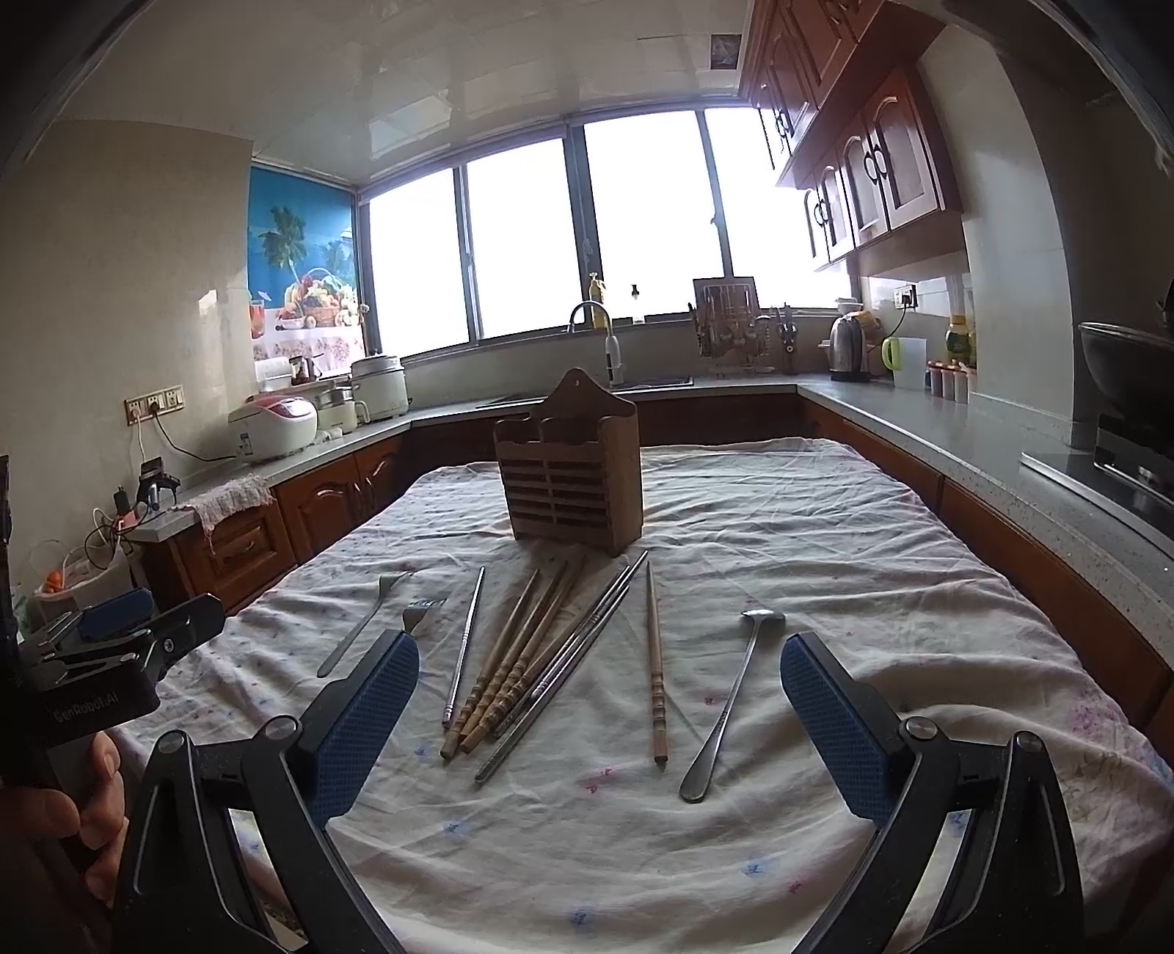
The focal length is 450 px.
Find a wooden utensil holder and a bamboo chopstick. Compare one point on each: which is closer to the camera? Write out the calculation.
Wooden utensil holder: pixel (569, 461), depth ~ 45.1 cm
Bamboo chopstick: pixel (519, 607), depth ~ 37.5 cm
Comparison: 37.5 < 45.1
Closer: bamboo chopstick
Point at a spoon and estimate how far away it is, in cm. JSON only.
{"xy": [695, 783], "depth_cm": 19.1}
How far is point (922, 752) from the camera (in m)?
0.054
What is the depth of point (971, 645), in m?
0.225
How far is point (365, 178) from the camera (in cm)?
193.6
